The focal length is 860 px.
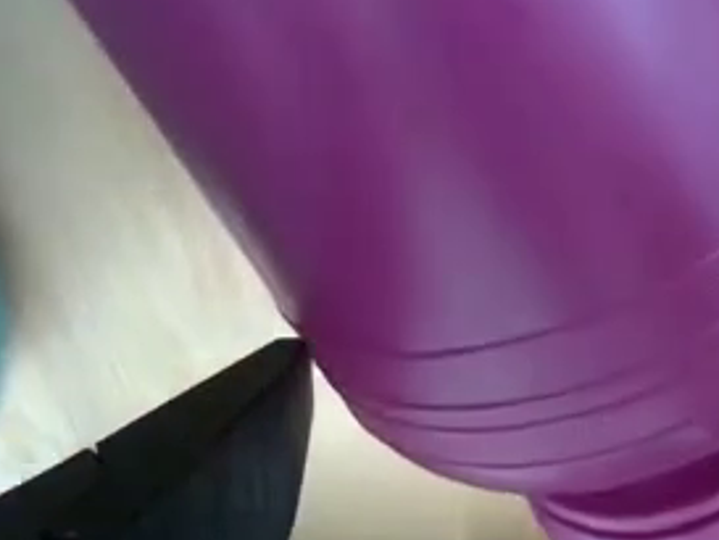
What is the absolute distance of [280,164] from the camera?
8.4 cm

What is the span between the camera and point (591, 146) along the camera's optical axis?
0.074m

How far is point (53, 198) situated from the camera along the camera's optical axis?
178 millimetres

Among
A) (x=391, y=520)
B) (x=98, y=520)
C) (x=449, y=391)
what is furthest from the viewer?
(x=391, y=520)

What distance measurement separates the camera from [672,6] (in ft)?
0.232

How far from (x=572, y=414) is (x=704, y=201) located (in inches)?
1.01

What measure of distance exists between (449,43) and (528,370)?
34mm

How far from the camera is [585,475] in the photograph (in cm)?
9.1

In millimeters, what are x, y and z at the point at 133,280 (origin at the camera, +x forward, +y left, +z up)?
(188, 46, -2)

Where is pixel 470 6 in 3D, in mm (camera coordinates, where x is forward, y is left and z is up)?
(69, -9, 22)

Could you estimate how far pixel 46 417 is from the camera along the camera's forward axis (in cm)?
21.9

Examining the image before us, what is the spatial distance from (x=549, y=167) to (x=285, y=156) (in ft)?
0.082

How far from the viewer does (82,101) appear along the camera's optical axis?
164 millimetres

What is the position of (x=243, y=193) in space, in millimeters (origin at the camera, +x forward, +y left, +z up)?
(91, 12, 8)

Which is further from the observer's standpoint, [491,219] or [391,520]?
[391,520]

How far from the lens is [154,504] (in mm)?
69

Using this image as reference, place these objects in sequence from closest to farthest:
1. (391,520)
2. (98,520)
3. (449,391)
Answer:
(98,520) → (449,391) → (391,520)

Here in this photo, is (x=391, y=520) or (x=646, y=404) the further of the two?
(x=391, y=520)

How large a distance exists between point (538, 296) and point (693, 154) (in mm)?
20

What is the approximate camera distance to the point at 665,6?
70 millimetres

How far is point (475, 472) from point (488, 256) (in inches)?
1.10

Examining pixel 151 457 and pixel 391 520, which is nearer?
pixel 151 457
